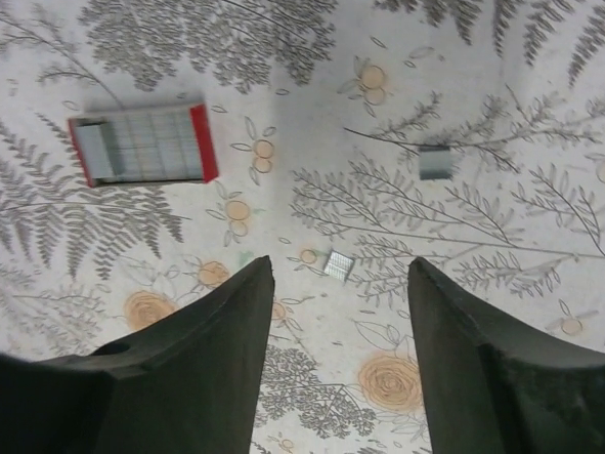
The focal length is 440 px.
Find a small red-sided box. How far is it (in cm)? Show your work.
Location: (140, 146)
Edges: (140, 109), (146, 182)
Span in pixels = sqrt((146 - 140)^2 + (182 - 109)^2) = 73 px
True span ≈ 3.7 cm
Distance from the camera = focal length * true span / span in pixels = 440 * 3.7 / 73 = 22.3 cm
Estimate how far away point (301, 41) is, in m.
0.188
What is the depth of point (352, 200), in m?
0.210
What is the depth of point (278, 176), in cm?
21.4
